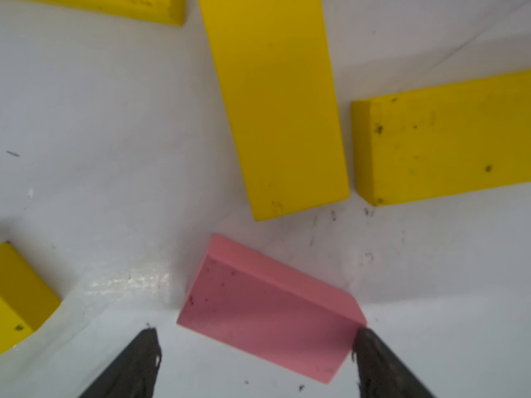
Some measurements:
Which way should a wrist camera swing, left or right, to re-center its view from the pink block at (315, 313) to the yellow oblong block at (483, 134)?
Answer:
Right
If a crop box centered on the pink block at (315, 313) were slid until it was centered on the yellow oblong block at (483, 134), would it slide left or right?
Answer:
Right
